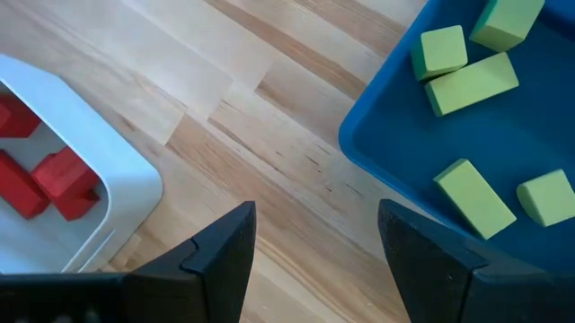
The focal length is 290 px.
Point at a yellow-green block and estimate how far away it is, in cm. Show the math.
Pixel: (464, 185)
Edges: (448, 167), (500, 229)
Apparent size = √((500 − 448)² + (229 − 167)²) = 81 px
Actual size ≈ 6.4 cm
Depth = focal length × actual size / apparent size = 290 × 6.4 / 81 = 22.9 cm
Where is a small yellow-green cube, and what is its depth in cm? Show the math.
Pixel: (545, 194)
Edges: (539, 177), (557, 223)
Apparent size = √((557 − 539)² + (223 − 177)²) = 49 px
Actual size ≈ 3.7 cm
Depth = focal length × actual size / apparent size = 290 × 3.7 / 49 = 21.9 cm
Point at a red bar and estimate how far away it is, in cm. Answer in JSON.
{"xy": [22, 194], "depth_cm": 27.6}
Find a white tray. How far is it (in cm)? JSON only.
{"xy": [48, 245], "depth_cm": 28.8}
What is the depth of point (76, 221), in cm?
28.8
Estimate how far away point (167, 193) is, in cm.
27.8
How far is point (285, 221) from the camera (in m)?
0.27
